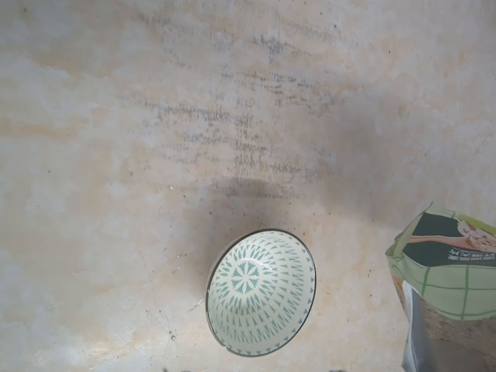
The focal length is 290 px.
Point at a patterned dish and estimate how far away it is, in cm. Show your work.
Pixel: (263, 275)
Opposite edges: (209, 280), (311, 304)
Size in the image = √((311 − 209)² + (304 − 280)²) = 105 px
Physical size ≈ 10.7 cm
Depth = focal length × physical size / size in the image = 290 × 10.7 / 105 = 29.6 cm
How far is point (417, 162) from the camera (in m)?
0.436
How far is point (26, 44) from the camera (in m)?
0.214
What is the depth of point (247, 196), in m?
0.315
